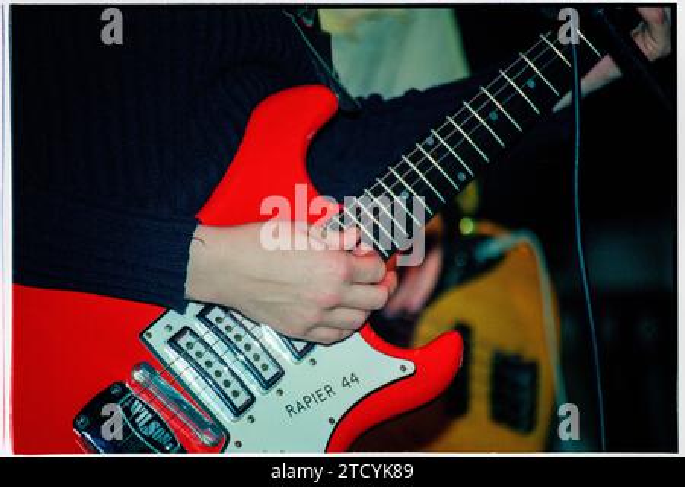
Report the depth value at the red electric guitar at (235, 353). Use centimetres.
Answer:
85.2 centimetres
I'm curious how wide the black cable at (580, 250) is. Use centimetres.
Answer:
0.6 centimetres
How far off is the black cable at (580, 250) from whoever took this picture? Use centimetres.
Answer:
84.4 centimetres
